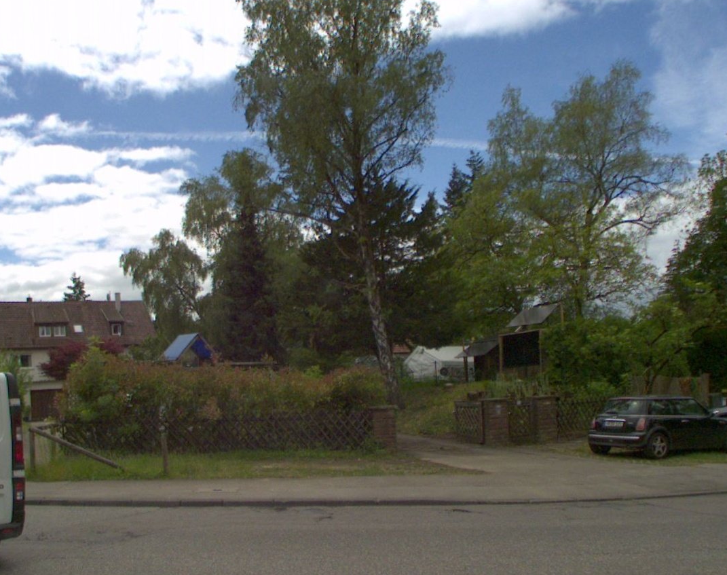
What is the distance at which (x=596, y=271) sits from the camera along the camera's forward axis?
2755 centimetres

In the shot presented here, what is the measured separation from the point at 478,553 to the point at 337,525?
2.19 meters

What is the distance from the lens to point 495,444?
57.2 ft

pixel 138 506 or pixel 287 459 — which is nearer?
pixel 138 506

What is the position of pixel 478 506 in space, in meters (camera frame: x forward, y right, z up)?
(9.75, 1.66, -3.20)

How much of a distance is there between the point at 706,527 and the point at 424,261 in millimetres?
20307

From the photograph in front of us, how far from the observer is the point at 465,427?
2005 cm

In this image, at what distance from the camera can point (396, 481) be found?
36.7ft

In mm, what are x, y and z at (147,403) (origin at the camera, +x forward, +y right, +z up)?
(14522, -5031, -2600)

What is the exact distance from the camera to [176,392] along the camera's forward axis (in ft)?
47.6

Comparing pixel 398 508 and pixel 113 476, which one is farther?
pixel 113 476

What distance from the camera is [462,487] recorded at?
1095 cm

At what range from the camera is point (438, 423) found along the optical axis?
20.8 m

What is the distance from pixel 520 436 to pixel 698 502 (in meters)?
7.87

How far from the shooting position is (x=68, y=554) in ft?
20.3

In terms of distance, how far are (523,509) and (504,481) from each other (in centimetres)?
205

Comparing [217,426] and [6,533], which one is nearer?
[6,533]

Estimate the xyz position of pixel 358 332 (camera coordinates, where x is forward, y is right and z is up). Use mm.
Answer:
(24170, -310, -1647)

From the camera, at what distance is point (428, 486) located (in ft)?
35.5

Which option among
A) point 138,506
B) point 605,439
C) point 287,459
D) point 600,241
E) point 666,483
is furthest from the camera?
point 600,241

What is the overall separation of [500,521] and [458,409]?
10.4 meters

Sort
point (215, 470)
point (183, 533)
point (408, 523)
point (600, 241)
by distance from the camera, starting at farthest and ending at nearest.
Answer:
point (600, 241), point (215, 470), point (408, 523), point (183, 533)

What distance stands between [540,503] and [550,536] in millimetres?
2836
